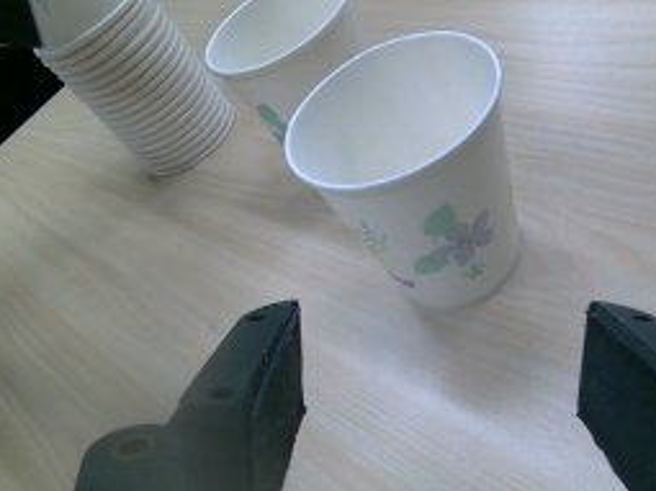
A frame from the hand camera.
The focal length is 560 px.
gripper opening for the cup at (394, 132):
5.8 centimeters
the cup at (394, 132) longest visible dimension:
9.1 centimeters
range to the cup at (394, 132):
21.0 centimeters
